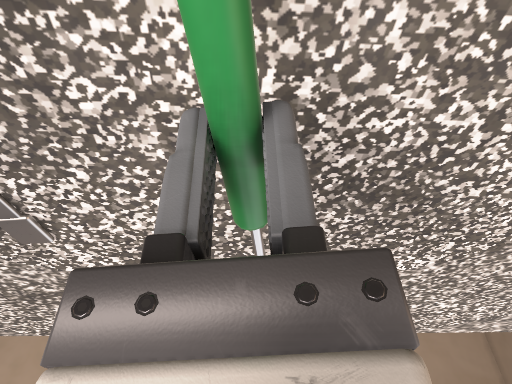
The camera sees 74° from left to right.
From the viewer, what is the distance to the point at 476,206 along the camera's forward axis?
0.910 feet

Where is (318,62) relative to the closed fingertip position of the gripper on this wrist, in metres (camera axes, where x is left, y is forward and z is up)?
(-0.038, 0.044, 0.039)

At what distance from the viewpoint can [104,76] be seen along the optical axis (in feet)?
0.57

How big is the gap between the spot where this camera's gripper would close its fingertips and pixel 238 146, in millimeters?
19

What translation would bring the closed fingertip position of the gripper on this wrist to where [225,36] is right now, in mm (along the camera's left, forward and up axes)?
(1, -44, 12)

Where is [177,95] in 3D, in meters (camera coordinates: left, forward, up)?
(0.043, 0.185, 0.052)

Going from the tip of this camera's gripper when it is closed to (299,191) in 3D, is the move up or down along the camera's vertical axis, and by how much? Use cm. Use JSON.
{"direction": "down", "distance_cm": 2.6}

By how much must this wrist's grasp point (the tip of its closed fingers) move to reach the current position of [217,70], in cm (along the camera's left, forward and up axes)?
(0.4, -3.7, 0.6)

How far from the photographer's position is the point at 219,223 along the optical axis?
28.7cm

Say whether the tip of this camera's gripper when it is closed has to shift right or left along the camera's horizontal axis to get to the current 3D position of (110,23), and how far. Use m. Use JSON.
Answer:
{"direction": "left", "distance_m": 0.059}

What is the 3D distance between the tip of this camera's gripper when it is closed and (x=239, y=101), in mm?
28

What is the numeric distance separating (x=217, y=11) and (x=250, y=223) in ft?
0.30

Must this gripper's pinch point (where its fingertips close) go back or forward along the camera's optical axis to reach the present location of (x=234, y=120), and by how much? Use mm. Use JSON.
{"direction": "back", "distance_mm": 24}

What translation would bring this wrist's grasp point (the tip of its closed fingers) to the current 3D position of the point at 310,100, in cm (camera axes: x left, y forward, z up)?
(-3.7, 6.3, 2.5)

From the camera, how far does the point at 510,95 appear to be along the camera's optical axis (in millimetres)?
191

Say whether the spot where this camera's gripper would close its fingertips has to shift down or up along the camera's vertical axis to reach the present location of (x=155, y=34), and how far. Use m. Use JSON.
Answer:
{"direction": "up", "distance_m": 0.047}

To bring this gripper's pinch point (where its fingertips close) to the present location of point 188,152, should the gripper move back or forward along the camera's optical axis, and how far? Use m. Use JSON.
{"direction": "back", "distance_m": 0.021}

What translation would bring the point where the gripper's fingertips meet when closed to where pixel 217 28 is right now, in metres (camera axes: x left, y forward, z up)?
(0.003, -0.046, 0.013)
